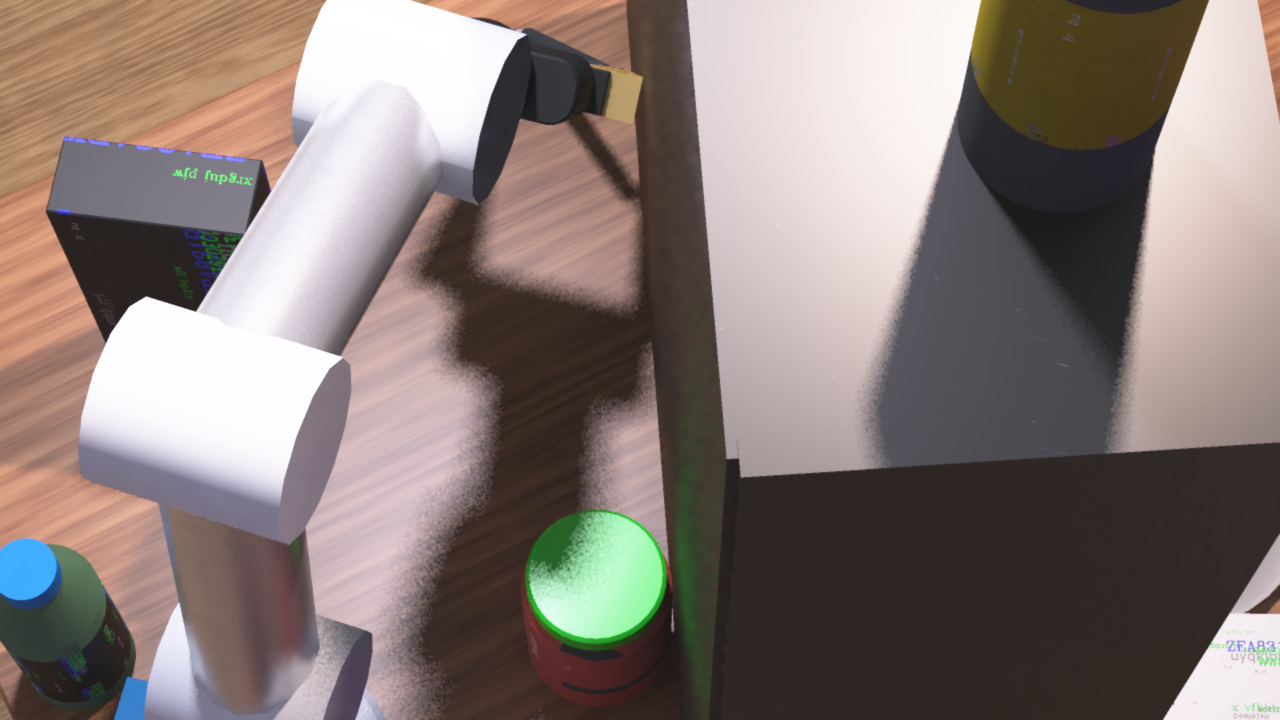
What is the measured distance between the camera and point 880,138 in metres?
0.819

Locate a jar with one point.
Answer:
(597,608)

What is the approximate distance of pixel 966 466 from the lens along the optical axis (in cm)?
78.0

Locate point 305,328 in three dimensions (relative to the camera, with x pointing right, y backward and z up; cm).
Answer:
(-12.6, -103.1, 1.2)

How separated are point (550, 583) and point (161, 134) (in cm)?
38.4

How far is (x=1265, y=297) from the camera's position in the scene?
797 mm

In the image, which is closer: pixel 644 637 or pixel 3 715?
pixel 644 637

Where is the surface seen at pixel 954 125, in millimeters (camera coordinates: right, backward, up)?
(94, -820, 70)

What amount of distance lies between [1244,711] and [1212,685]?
19 millimetres

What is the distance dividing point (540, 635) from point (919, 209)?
54.2 cm

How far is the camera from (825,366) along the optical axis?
78.9 centimetres

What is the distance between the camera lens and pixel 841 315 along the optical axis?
79.6 cm

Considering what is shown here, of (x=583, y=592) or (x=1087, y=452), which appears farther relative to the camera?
(x=583, y=592)

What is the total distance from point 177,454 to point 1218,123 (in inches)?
15.65

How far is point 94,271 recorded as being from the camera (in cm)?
132.6

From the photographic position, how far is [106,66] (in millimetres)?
2522

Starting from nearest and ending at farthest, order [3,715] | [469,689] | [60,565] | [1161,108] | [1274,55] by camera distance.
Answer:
1. [1161,108]
2. [60,565]
3. [469,689]
4. [1274,55]
5. [3,715]

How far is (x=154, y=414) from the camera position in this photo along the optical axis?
0.992 meters
